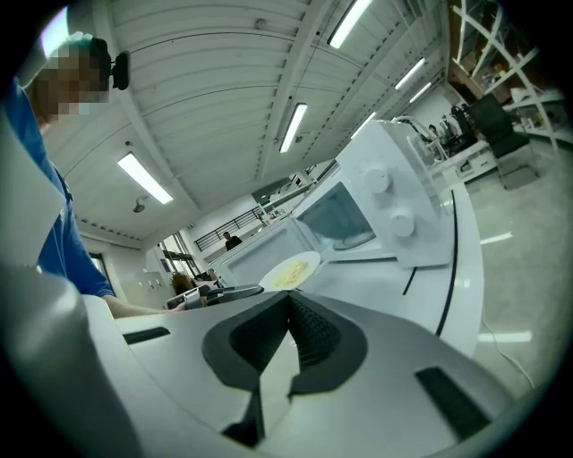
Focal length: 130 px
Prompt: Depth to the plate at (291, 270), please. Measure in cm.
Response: 28.0 cm

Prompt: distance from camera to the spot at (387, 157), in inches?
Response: 5.5 in

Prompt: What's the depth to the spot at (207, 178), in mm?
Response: 2494 mm

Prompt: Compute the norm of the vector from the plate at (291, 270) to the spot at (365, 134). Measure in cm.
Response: 27.5 cm

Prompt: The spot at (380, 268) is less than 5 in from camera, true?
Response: no

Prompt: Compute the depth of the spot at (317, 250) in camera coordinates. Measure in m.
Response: 0.506 m

